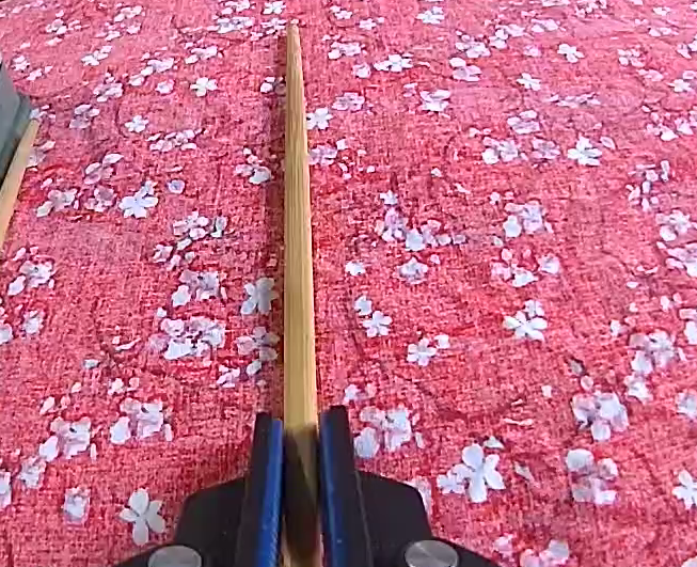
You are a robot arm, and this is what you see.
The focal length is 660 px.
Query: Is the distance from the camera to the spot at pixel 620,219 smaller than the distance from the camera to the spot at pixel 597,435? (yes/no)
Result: no
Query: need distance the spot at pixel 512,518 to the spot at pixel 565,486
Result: 13 millimetres or so.
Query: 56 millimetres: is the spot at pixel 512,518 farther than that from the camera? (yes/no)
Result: yes
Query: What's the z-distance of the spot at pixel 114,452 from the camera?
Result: Depth: 132 millimetres.
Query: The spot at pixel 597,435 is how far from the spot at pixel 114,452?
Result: About 102 millimetres apart.
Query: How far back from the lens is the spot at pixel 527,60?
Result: About 221 millimetres from the camera.
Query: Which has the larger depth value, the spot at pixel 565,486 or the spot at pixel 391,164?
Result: The spot at pixel 391,164, it's more distant.
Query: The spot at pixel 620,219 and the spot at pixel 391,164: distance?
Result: Approximately 67 millimetres.
